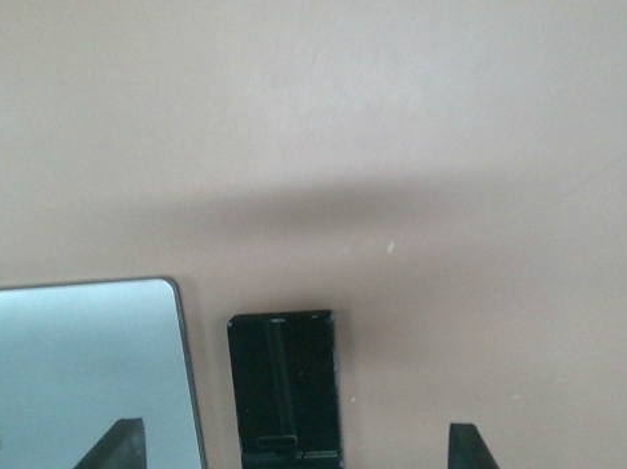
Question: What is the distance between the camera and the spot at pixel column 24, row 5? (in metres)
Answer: 0.329 metres

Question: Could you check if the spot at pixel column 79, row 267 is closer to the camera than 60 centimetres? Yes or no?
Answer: yes

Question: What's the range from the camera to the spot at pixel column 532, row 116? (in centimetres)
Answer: 31.9 centimetres

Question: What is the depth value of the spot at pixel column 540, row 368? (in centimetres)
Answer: 34.6 centimetres

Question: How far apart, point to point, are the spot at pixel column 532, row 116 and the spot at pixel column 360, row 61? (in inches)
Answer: 4.5 inches

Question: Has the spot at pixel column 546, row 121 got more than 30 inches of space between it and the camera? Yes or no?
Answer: no

